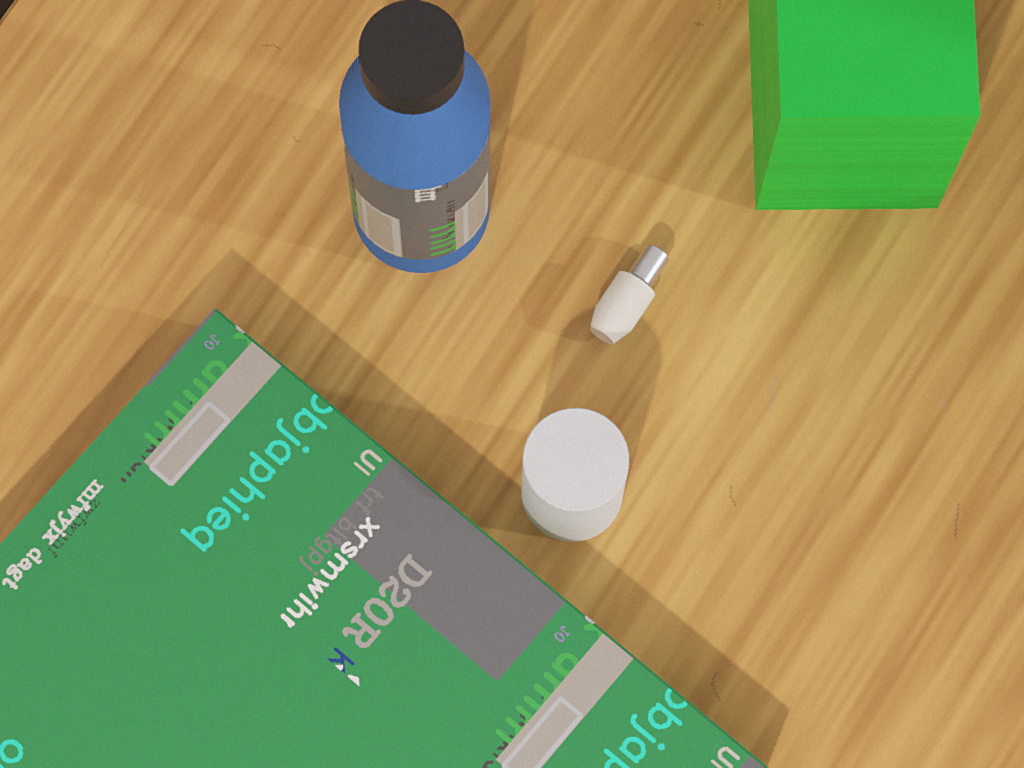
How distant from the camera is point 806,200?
992 mm

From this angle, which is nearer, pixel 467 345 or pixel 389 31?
pixel 389 31

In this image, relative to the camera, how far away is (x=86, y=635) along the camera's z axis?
935 millimetres

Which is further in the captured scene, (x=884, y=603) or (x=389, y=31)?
(x=884, y=603)

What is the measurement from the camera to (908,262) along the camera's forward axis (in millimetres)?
997

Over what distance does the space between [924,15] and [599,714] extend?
9.22 inches

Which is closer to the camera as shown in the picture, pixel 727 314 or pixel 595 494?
pixel 595 494

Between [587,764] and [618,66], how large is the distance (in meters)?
0.238

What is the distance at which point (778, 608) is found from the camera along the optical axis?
96.7 centimetres

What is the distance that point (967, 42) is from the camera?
0.922 meters

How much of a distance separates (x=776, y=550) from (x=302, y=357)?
0.165 metres

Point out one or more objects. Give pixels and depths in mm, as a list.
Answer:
- bottle [416, 139]: 885 mm
- cylinder [574, 474]: 931 mm

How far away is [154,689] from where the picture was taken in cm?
93.0

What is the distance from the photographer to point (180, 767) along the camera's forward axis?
3.033 feet

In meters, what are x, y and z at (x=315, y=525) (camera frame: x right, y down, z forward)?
(-0.061, 0.044, 0.944)

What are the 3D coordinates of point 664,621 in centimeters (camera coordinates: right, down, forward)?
(4.8, 7.5, 96.5)

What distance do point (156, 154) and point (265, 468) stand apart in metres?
0.123

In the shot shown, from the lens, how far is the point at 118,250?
3.266ft
